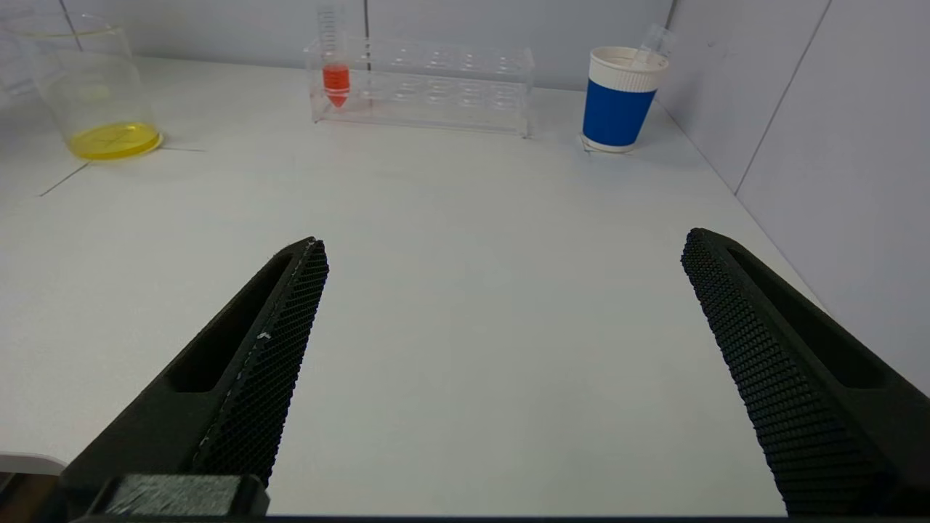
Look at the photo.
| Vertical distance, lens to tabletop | 21.3 centimetres |
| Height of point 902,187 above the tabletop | 9.2 centimetres |
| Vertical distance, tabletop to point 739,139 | 4.1 centimetres |
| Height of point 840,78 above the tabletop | 12.6 centimetres |
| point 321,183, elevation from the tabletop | 0.0 centimetres |
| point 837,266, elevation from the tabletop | 2.7 centimetres |
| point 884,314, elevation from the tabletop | 2.8 centimetres |
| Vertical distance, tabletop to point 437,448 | 0.0 centimetres |
